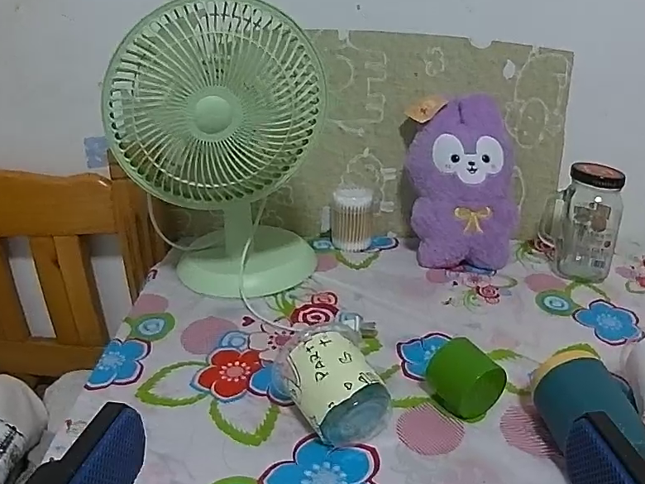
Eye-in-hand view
In standard image coordinates, where y grows downward, which of the green desk fan located at (215,85) or the purple plush toy located at (459,160) has the smaller y value? the green desk fan
When painting this scene from back to front, would the green cup located at (463,376) be painted after the purple plush toy located at (459,160)? yes
Suppose the purple plush toy located at (459,160) leans over sideways onto the green desk fan located at (215,85). Which side of the purple plush toy located at (459,160) should be propped, left or right, camera's view? left
Sliding the green desk fan located at (215,85) straight sideways out of the frame, which way is the shorter trip, left or right? left
If a camera held a short fixed distance away must tile images to capture a whole object, which of the green cup located at (463,376) or the purple plush toy located at (459,160) would need fewer tiles? the green cup
If the purple plush toy located at (459,160) were moved to exactly where the green cup located at (463,376) is, would it look bigger in the photo? yes
